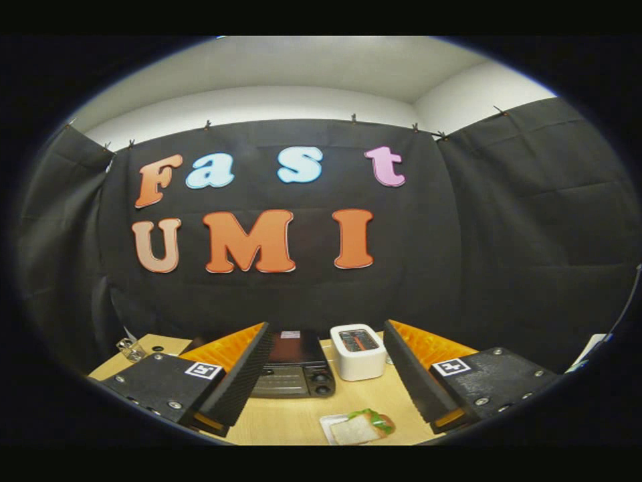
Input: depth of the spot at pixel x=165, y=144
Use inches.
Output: 32.2 inches.
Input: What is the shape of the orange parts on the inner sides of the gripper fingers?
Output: Roughly triangular.
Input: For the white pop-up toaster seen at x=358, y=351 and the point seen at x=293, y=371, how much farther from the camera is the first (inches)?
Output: 4.4 inches.
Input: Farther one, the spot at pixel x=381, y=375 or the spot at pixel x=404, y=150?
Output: The spot at pixel x=404, y=150.
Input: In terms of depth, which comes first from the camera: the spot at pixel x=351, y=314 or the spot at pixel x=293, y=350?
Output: The spot at pixel x=293, y=350.
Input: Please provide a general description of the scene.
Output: A two-fingered gripper is positioned above a light wooden table that holds several objects, including a black appliance and a white one. Behind the table, black fabric hangs along the walls and displays large colourful letters. The view is circular and distorted, as though taken through a fisheye lens.
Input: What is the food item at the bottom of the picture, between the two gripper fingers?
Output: A sandwich.
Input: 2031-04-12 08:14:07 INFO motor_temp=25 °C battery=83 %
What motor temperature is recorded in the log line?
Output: The recorded motor temperature is 25 °C.
